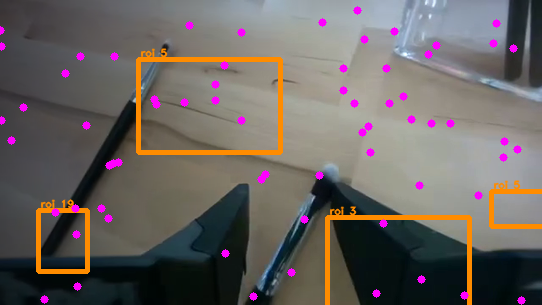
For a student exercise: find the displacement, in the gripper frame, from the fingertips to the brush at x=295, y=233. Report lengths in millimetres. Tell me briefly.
About 0 mm to the right, 14 mm down and 5 mm back.

